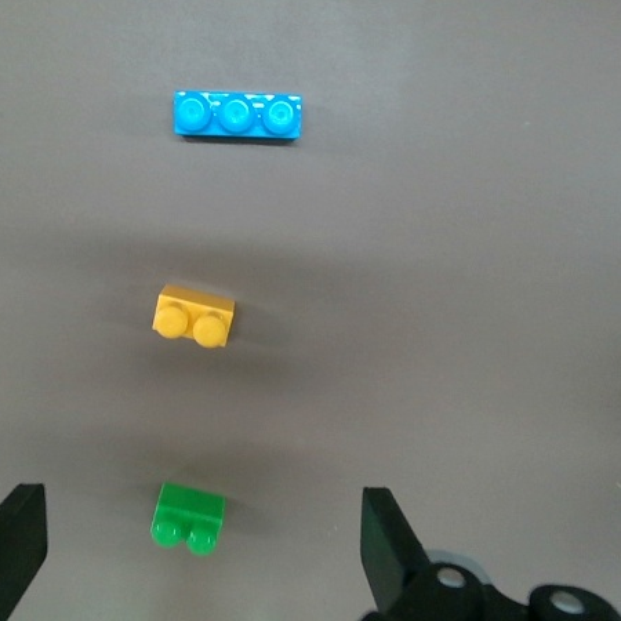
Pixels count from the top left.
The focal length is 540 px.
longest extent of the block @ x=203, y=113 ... 9.2 cm
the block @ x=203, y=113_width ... 3.1 cm
